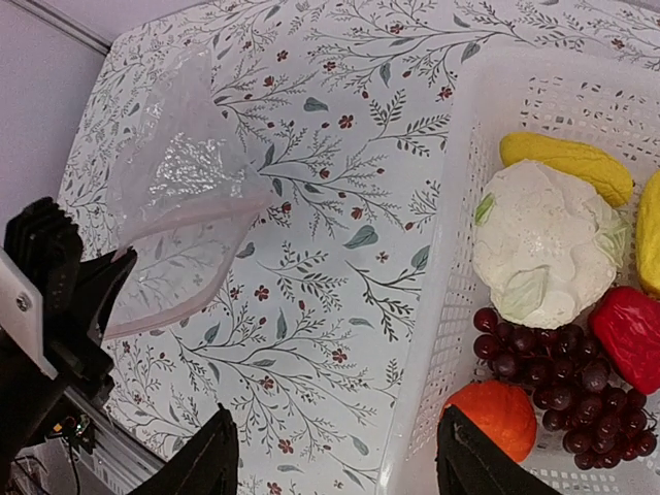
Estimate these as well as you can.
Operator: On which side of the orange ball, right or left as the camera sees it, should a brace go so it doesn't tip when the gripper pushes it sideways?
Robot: Right
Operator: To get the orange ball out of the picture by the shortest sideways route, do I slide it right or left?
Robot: Right
